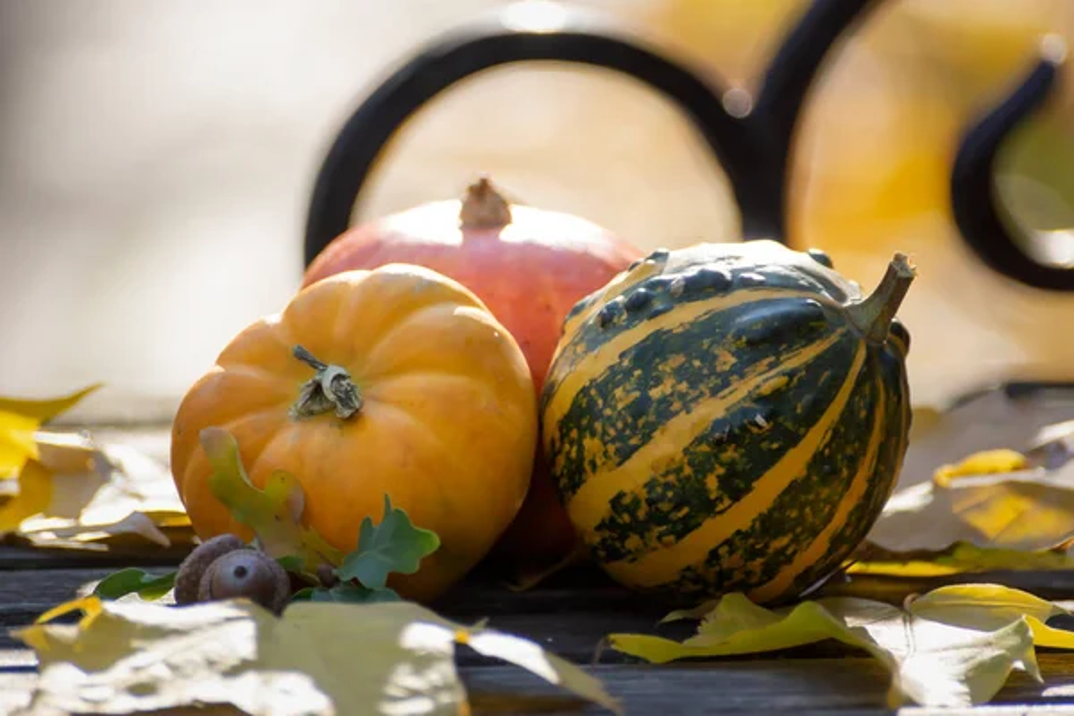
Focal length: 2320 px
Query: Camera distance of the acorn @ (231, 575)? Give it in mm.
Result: 566 mm
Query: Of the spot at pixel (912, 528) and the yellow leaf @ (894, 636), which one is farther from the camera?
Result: the spot at pixel (912, 528)
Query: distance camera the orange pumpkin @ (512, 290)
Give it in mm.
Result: 705 mm
